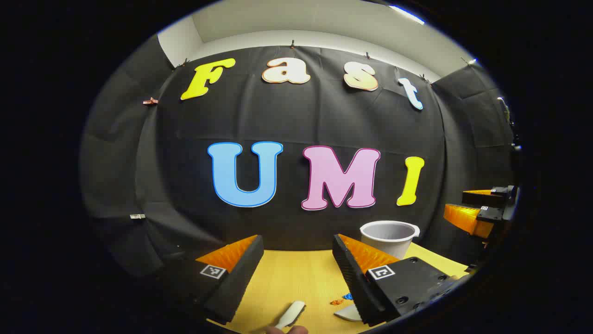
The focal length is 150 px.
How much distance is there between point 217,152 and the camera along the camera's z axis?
689mm

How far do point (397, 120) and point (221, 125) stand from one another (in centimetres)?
107.6

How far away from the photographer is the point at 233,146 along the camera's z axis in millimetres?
694

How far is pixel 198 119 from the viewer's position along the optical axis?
2.253ft

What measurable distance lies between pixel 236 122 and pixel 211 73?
1.764 feet

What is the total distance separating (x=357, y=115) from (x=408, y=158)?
45.7cm

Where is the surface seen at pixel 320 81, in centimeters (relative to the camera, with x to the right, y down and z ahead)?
(15.2, -61.1, 75.3)

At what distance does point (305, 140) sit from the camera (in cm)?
73.6

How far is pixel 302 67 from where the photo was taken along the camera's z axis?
0.755m

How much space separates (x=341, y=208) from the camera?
2.445ft

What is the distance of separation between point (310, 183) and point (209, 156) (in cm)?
55.2

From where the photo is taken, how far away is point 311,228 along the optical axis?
0.745 metres

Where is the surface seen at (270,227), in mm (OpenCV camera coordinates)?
(-139, 354, 737)

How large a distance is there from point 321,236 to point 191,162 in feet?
2.858

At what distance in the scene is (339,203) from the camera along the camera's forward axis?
2.413ft

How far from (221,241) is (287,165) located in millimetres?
667

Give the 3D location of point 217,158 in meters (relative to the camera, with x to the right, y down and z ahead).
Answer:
(-0.409, -0.066, 0.690)

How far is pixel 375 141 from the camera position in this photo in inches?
29.40
